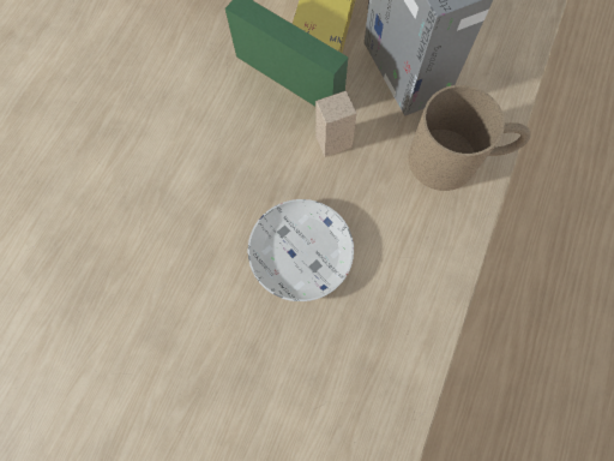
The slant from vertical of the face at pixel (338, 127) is 0°.
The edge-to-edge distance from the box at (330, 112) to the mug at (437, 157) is 0.065 m.
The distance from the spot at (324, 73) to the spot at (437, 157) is 0.147 m.
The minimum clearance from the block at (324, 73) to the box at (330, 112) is 0.018 m.
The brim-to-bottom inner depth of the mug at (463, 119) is 0.084 m.
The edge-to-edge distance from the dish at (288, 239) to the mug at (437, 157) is 0.102 m.
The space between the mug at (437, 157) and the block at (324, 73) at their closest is 0.096 m.
